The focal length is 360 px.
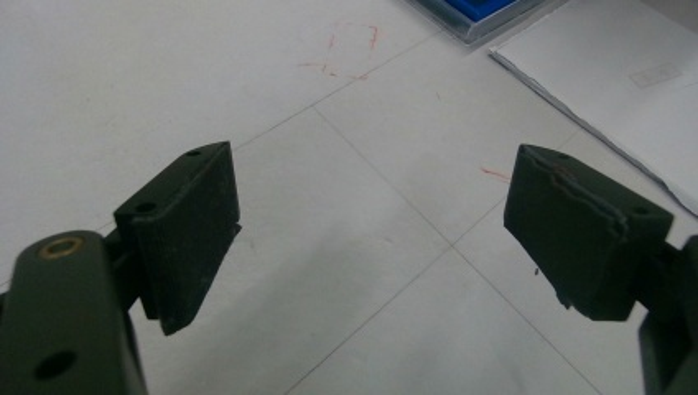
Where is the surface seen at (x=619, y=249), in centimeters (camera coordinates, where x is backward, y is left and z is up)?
(-6.4, -4.8, -0.9)

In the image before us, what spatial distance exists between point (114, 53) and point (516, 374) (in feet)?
0.759

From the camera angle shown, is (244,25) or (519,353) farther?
(244,25)

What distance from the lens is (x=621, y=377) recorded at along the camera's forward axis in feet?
0.402

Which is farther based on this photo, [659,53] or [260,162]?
[659,53]

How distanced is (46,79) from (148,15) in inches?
2.43

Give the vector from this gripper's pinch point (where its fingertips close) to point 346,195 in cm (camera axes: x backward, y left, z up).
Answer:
(-4.3, 0.6, -0.3)

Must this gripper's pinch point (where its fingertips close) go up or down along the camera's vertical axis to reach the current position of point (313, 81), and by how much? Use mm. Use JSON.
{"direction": "up", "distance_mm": 54}

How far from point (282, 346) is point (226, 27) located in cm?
16.9

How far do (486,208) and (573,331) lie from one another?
5.5 centimetres

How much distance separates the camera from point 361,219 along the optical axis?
14.6cm

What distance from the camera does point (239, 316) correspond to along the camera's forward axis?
0.126 m

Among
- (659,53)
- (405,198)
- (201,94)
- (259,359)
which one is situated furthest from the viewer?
(659,53)

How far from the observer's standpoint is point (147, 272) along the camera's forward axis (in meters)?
0.070

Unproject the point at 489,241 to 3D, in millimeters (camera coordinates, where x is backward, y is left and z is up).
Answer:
(-144, -57, -17)

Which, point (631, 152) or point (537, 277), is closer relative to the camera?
point (537, 277)

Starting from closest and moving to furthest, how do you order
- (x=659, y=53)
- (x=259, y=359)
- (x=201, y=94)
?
(x=259, y=359)
(x=201, y=94)
(x=659, y=53)

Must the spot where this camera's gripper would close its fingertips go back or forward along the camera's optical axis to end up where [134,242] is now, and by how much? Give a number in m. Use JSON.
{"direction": "back", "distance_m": 0.039}

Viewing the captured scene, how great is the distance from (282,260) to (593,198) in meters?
0.102

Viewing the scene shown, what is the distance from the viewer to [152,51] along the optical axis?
184 mm

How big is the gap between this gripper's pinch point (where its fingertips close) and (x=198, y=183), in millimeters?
47

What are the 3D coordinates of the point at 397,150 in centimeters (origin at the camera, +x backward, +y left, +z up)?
(-16.3, -2.2, 2.1)

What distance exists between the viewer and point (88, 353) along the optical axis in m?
0.046

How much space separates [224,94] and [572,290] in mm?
161

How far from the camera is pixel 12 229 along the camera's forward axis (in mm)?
136

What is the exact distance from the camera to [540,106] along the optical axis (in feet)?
0.589

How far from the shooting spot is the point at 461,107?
17.7cm
